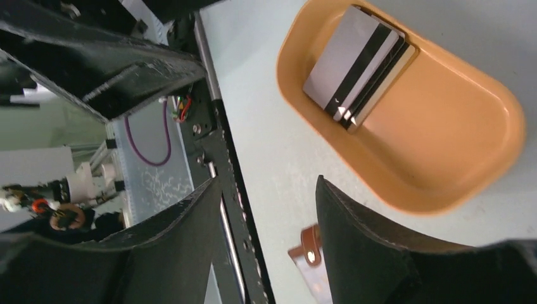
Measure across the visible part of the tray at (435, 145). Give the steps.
Physical size ≈ 19.2 cm
Opposite edges: (282, 45), (499, 177)
Size in pixels = √((499 - 282)² + (177 - 45)²) = 254 px
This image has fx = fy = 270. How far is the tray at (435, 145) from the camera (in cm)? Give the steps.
Depth = focal length × physical size / size in pixels = 270 × 19.2 / 254 = 20.4 cm
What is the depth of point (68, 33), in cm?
14.1
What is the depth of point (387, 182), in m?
0.221
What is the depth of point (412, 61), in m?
0.213
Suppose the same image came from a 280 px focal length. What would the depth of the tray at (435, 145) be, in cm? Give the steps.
Depth = focal length × physical size / size in pixels = 280 × 19.2 / 254 = 21.2 cm
